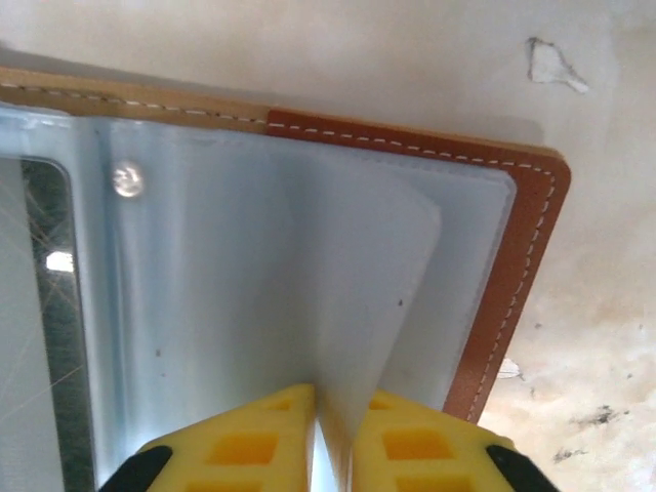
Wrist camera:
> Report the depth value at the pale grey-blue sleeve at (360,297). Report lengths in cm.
Looks like 8.3cm.
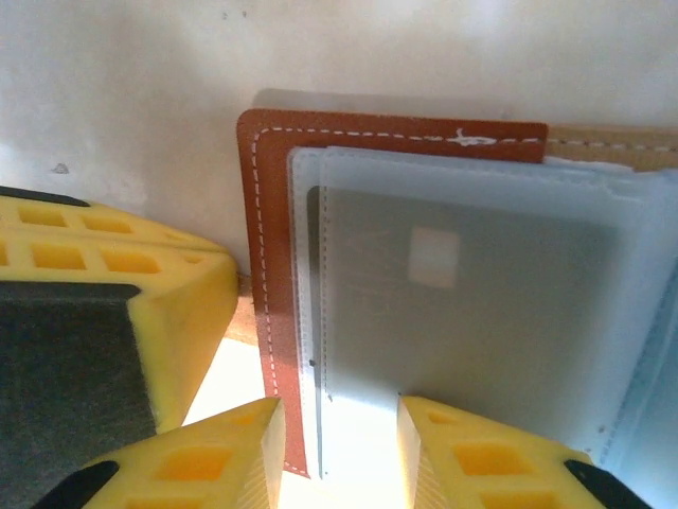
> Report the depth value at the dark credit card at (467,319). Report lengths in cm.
Looks like 8.0cm.
